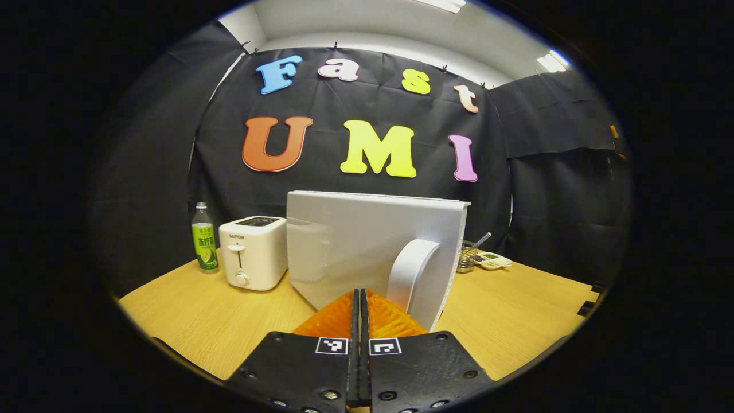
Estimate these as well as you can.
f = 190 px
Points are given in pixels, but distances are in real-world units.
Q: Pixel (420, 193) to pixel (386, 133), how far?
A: It's about 34.5 cm.
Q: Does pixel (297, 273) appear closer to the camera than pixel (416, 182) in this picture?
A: Yes
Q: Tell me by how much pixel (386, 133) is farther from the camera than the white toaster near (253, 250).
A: Pixel (386, 133) is farther by 47.4 cm.
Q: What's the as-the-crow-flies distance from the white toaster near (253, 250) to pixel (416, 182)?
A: Best guess: 70.7 cm.
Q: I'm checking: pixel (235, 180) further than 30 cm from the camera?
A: Yes
